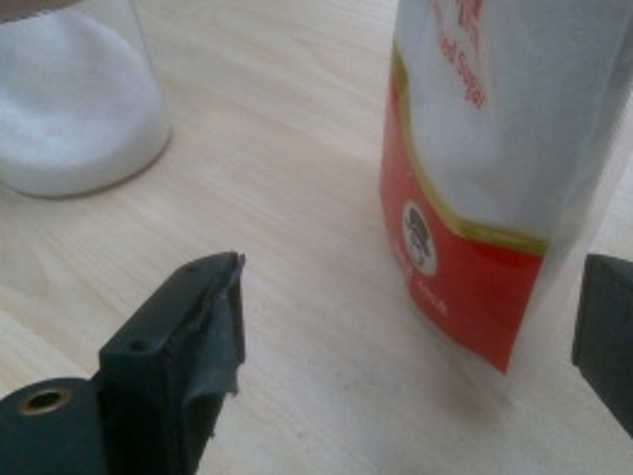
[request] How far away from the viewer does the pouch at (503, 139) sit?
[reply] 9.9cm
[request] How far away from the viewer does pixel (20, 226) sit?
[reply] 22.1cm
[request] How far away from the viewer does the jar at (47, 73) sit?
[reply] 19.3cm
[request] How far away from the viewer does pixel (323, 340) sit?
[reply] 17.0cm
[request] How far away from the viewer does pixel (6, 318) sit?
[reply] 18.8cm
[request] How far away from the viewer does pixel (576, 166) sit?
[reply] 9.1cm
